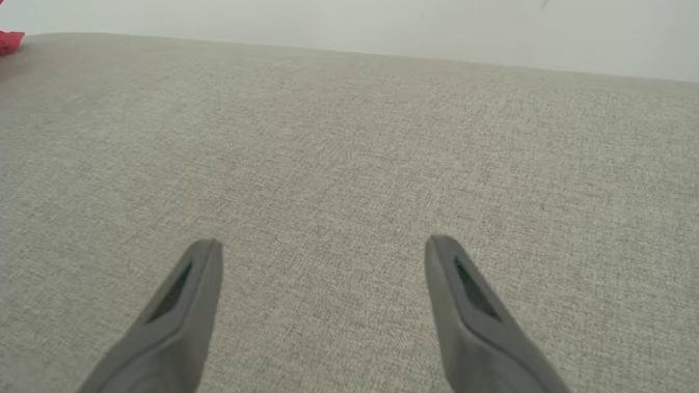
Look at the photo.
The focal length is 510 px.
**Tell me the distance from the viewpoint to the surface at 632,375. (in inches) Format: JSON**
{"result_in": 5.5}

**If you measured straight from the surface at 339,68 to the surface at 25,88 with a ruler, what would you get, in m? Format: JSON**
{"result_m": 0.230}

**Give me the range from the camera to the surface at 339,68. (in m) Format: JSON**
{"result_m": 0.346}

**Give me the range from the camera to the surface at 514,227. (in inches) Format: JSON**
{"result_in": 7.6}

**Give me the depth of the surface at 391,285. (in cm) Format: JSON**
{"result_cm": 17.6}

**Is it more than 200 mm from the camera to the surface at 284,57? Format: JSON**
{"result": true}

